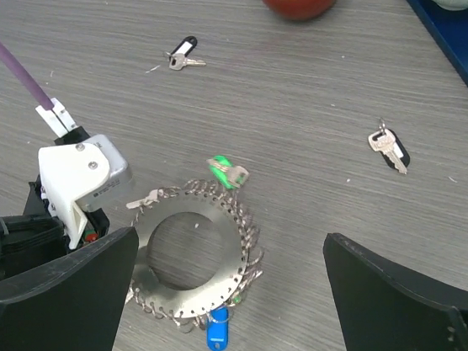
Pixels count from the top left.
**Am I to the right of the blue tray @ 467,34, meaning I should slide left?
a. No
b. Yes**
a. No

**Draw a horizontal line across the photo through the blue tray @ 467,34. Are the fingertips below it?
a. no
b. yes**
b. yes

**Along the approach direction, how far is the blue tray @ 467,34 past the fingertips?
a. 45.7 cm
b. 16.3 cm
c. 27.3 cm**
c. 27.3 cm

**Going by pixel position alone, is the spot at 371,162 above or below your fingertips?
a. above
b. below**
a. above

